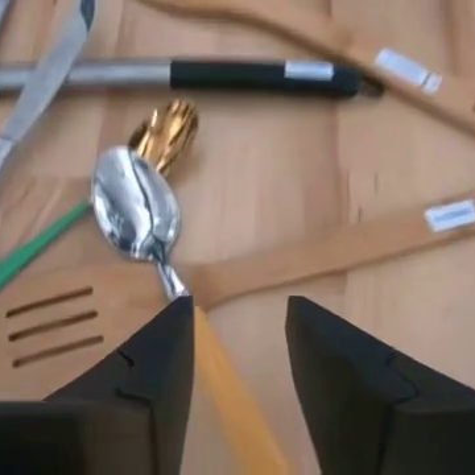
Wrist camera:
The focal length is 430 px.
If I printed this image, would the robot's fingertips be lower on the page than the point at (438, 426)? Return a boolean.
False
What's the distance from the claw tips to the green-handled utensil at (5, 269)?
About 0.163 m
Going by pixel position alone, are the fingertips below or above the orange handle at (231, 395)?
Above
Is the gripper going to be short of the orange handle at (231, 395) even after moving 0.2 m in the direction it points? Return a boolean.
False
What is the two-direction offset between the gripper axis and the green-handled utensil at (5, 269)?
Left: 0.116 m and down: 0.038 m
